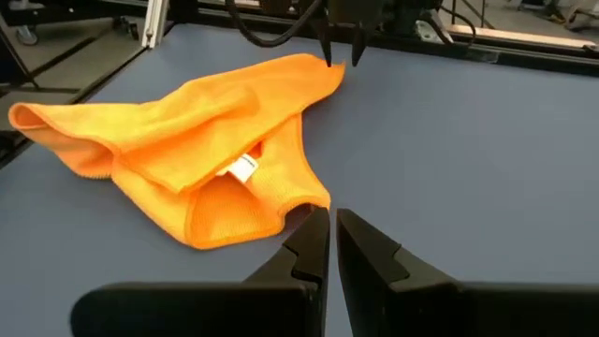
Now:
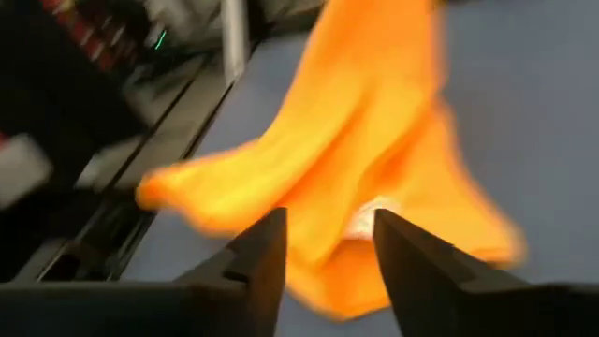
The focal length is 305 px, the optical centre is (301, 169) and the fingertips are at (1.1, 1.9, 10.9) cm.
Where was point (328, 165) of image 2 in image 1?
[207, 130]
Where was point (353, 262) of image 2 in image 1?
[215, 204]
